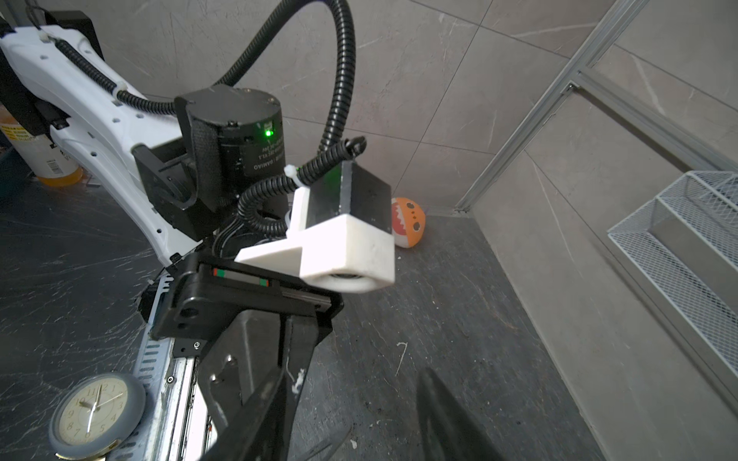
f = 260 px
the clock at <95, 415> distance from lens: 31.8 cm
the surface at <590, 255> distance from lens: 58.0 cm
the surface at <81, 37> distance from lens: 27.7 cm
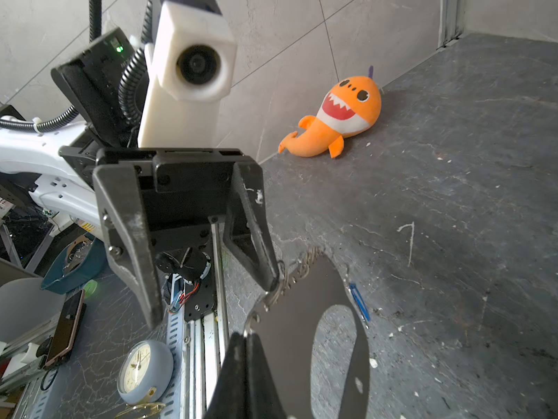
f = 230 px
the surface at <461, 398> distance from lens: 25.8 cm
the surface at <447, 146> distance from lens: 44.2 cm
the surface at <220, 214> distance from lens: 18.2 cm
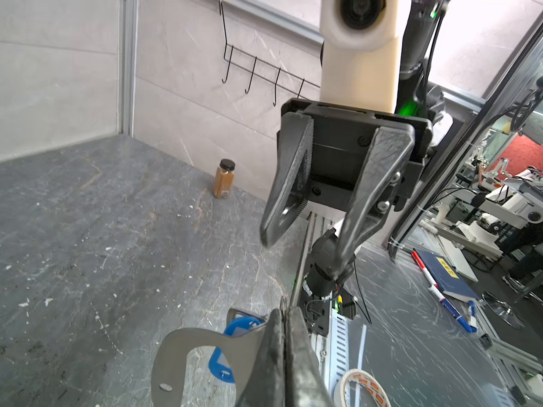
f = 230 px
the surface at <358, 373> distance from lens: 39.3 cm
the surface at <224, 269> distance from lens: 50.6 cm
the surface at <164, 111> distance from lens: 80.7 cm
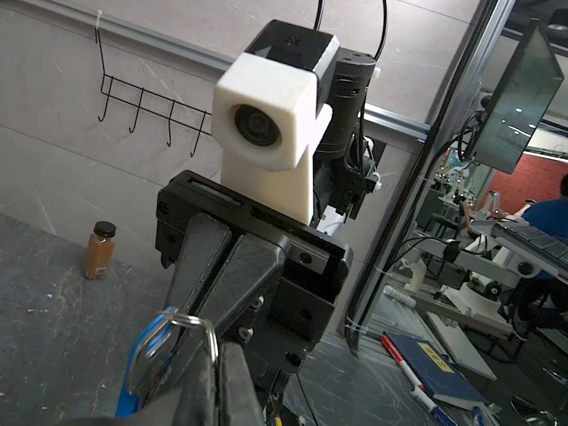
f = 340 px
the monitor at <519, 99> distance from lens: 64.0 cm
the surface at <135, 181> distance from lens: 75.5 cm
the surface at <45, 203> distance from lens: 75.6 cm
